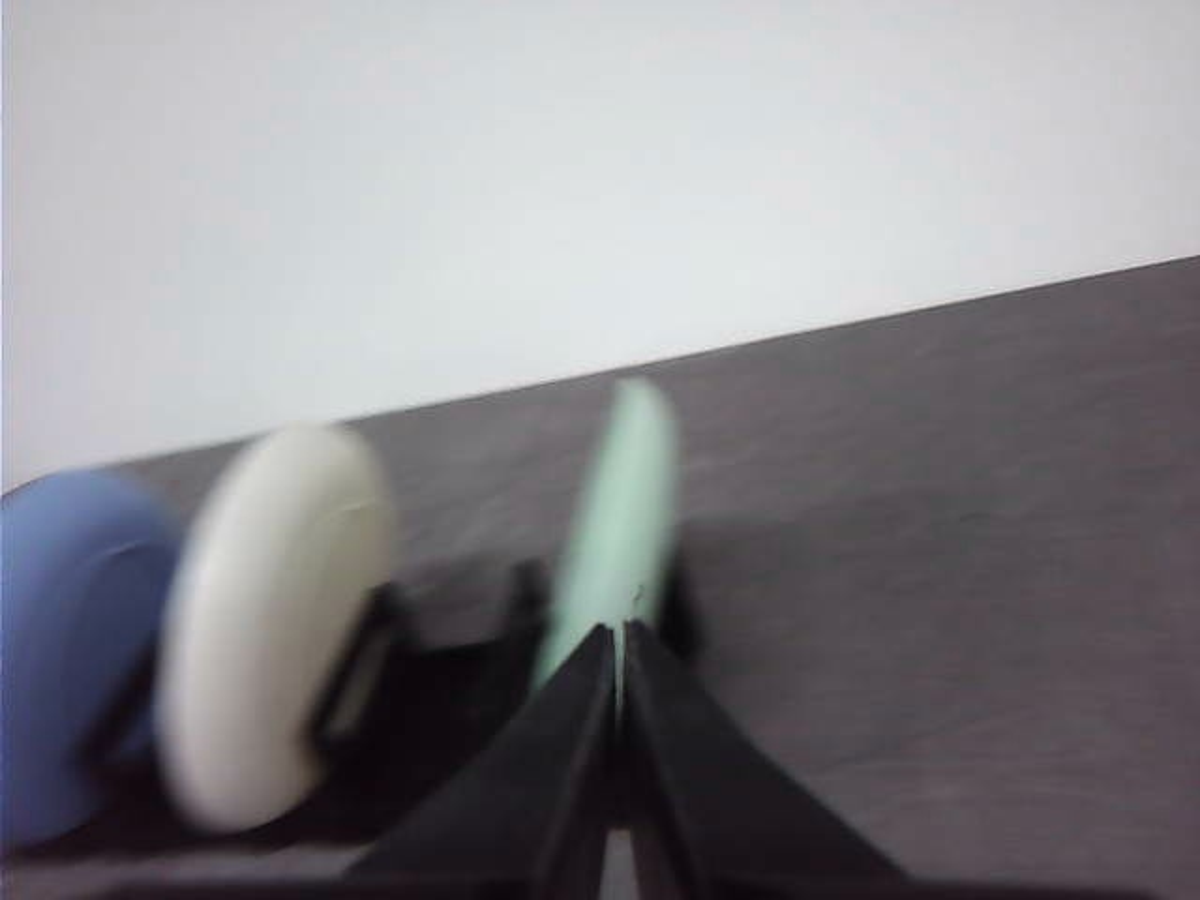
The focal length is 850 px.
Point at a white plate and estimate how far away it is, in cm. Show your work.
Location: (272, 621)
Endpoints: (197, 821), (334, 428)
Size in the image = √((334 − 197)² + (821 − 428)²) = 416 px
Physical size ≈ 19.0 cm
Distance = focal length × physical size / size in the image = 850 × 19.0 / 416 = 38.8 cm
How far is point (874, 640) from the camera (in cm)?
43.5
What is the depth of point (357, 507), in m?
0.452
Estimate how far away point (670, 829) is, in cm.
7.8
